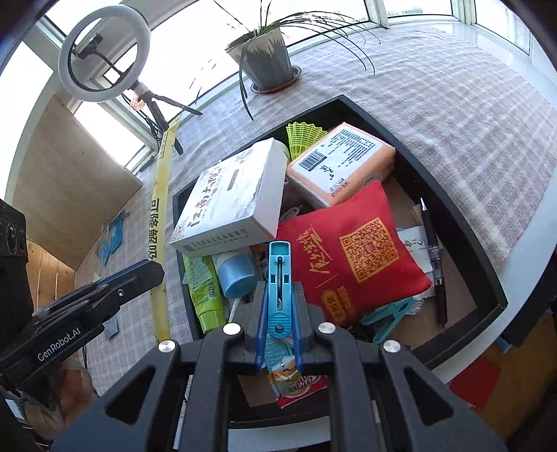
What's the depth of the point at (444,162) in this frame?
21.7 cm.
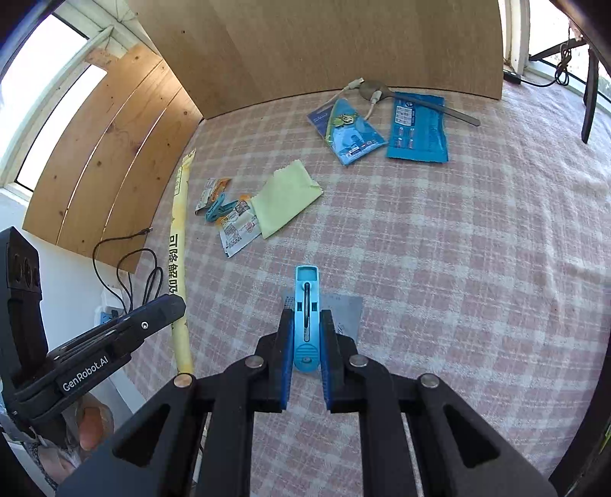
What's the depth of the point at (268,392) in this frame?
6.7 cm.
